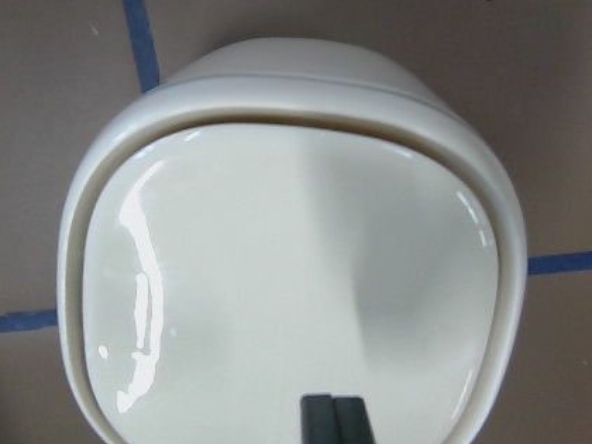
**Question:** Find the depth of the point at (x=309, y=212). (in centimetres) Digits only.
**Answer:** 16.8

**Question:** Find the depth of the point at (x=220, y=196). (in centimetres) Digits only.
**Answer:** 16.7

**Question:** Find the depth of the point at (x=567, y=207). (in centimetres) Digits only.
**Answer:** 31.0

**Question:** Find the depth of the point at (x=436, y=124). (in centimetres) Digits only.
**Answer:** 16.3

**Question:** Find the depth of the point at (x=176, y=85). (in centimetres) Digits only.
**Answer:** 16.7

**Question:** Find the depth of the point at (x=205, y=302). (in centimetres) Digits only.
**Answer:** 17.9

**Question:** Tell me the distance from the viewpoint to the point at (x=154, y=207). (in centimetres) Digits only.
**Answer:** 16.9

